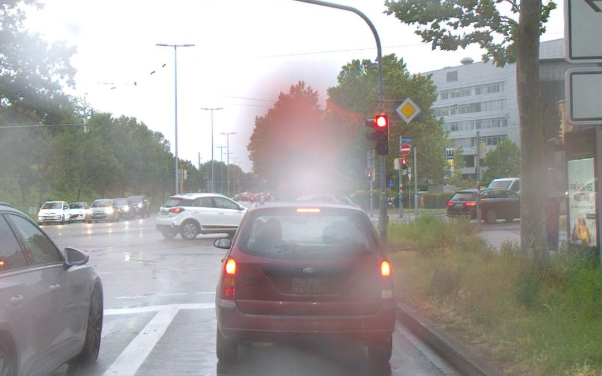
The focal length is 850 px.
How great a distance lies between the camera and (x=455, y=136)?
27.4 feet

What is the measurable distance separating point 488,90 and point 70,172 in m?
72.0

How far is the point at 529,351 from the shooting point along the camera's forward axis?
24.0ft

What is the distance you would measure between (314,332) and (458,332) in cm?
226

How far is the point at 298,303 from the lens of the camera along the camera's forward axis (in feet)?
23.8

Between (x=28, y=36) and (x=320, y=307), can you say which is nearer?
(x=320, y=307)

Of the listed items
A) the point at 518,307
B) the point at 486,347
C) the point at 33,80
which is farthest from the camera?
the point at 33,80

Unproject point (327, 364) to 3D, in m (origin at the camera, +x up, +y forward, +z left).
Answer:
(-1.46, 7.32, -0.23)

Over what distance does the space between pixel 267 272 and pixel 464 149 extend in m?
2.37

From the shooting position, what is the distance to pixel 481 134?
27.3 ft

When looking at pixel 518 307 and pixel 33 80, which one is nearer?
pixel 518 307

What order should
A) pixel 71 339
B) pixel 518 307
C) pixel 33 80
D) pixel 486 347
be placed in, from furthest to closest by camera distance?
pixel 33 80, pixel 518 307, pixel 486 347, pixel 71 339

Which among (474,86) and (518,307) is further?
(518,307)

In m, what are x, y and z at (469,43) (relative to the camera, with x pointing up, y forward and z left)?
(1.36, 8.36, -1.65)

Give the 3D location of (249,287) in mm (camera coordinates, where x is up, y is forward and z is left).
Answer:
(-820, 7274, 444)

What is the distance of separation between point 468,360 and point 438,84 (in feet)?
8.46

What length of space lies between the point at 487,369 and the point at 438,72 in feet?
9.15

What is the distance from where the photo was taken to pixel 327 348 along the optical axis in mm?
7276

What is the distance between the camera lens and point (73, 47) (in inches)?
2623

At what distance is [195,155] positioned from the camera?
24.0 ft

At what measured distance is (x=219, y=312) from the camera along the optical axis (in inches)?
286

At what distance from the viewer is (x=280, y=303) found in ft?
23.8

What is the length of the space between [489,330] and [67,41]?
61.2 metres
